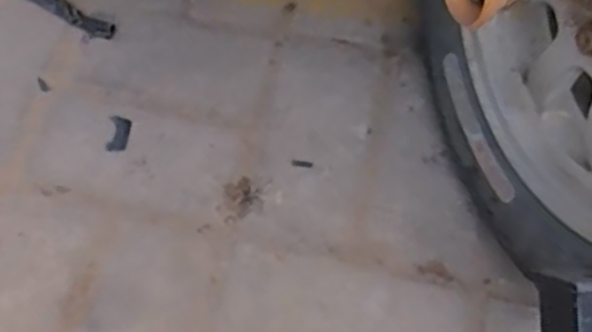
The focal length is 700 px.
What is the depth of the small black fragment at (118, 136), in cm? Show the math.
Endpoints: (121, 116), (116, 151)
Actual size ≈ 3.2 cm
Apparent size = √((121 − 116)² + (151 − 116)²) = 35 px
Distance from the camera = focal length × actual size ÷ apparent size = 700 × 3.2 ÷ 35 = 64.0 cm
